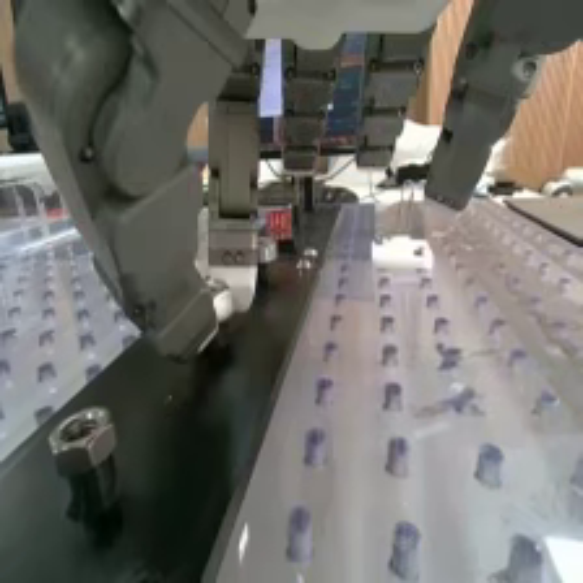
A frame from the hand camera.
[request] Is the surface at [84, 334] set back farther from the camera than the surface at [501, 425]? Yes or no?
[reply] yes
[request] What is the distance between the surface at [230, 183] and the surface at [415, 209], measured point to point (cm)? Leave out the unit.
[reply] 30.2
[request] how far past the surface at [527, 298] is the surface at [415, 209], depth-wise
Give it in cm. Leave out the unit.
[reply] 21.2
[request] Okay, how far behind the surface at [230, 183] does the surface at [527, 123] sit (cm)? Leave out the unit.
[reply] 206.6
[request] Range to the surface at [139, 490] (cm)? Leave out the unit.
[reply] 8.7
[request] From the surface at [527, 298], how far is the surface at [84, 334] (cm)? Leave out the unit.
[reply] 22.9
